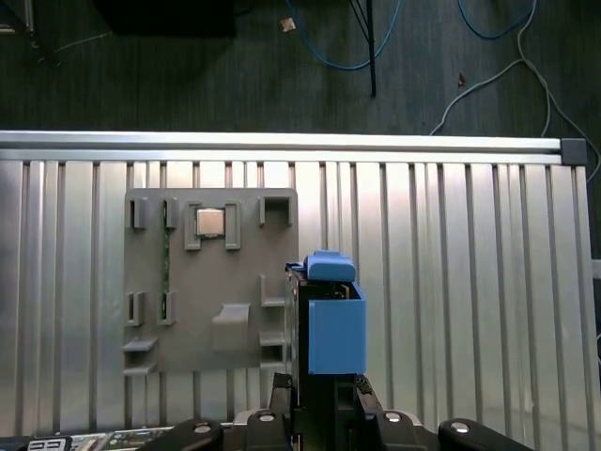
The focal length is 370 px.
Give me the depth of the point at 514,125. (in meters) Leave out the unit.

1.42

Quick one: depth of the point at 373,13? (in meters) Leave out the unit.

1.38

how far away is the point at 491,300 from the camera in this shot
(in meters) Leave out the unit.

0.49

